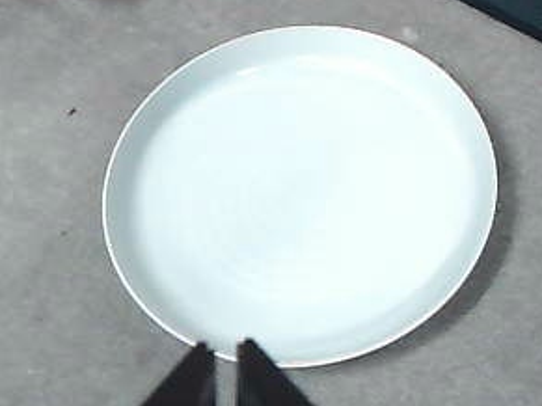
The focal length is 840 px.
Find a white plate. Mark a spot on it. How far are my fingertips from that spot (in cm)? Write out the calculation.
Where the fingertips would meet: pixel (228, 369), depth ≈ 12.3 cm
White plate: pixel (300, 187), depth ≈ 40.6 cm
Forward = object depth − fingertip depth = 40.6 − 12.3 = 28.3 cm
Right of the fingertips ≈ 3.7 cm
Down from the fingertips ≈ -2.0 cm
Straight-line distance = √(forward² + right² + down²) = √(28.3² + 3.7² + (-2.0)²) = 28.6 cm
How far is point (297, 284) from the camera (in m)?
0.38
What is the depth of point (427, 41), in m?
0.44
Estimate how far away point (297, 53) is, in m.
0.44
